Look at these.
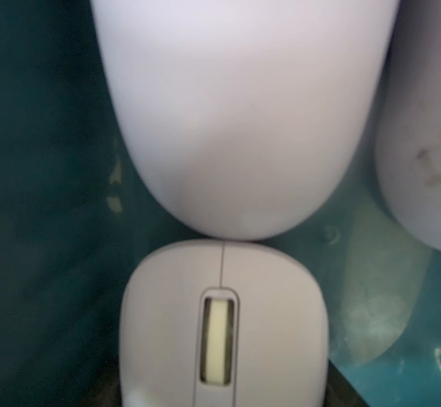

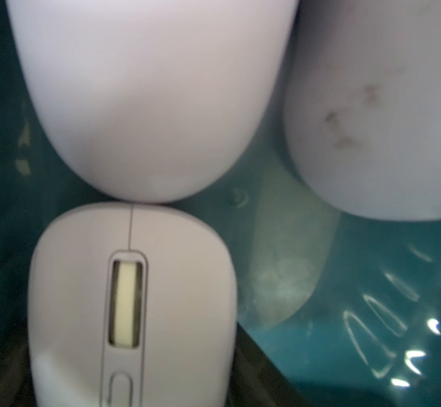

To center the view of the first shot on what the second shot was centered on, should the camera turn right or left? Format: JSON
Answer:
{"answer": "right"}
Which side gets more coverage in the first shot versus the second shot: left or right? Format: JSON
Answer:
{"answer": "left"}
